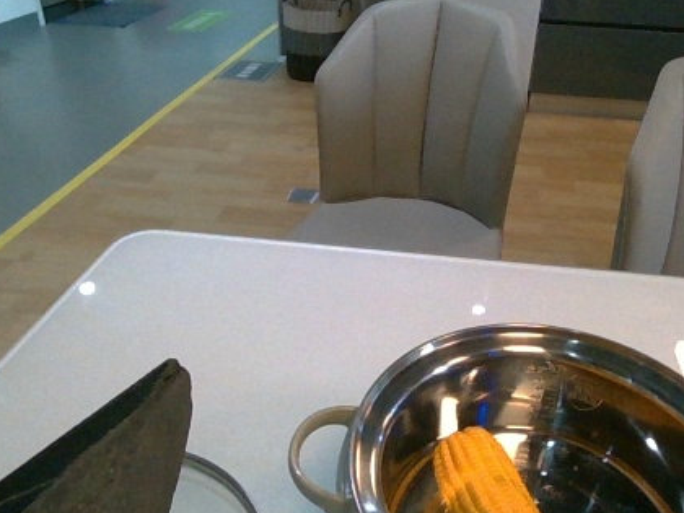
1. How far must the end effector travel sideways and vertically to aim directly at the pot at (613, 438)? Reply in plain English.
Pointing the fingers straight at the pot at (613, 438) calls for a shift of 0.139 metres right and 0.261 metres down.
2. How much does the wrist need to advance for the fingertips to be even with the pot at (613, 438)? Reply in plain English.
The approach-axis offset between the TCP and the pot at (613, 438) is 0.240 metres.
